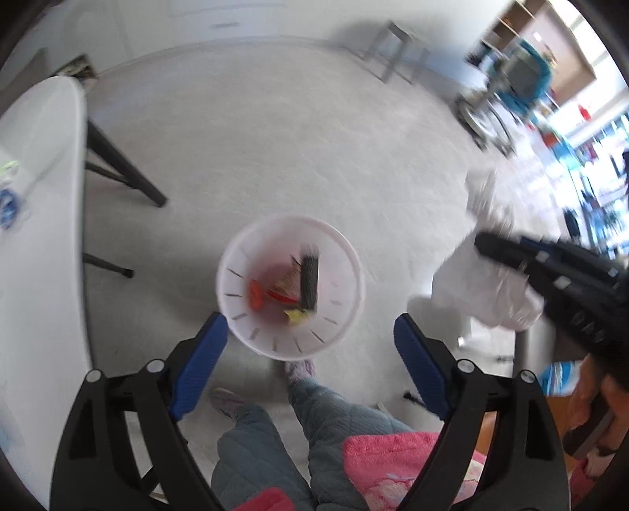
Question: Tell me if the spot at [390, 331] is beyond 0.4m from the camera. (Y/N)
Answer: Y

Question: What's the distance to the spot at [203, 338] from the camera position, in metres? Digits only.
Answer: 0.09

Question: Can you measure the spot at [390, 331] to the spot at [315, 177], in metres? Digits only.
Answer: 0.74

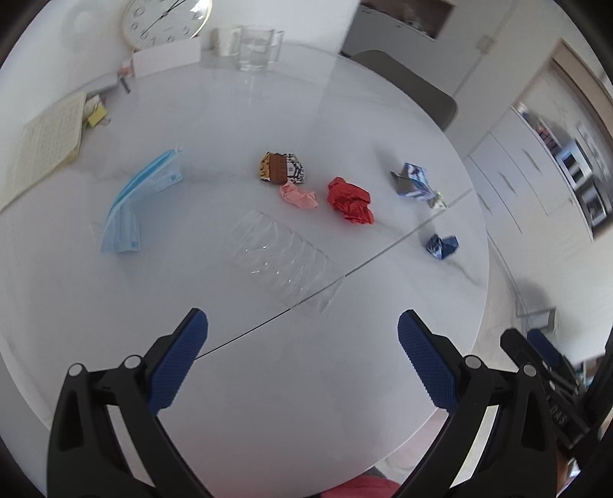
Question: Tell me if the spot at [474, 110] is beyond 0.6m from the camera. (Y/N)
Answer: Y

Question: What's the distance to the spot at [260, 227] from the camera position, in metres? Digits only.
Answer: 0.29

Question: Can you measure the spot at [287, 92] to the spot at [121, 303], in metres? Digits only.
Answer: 0.51

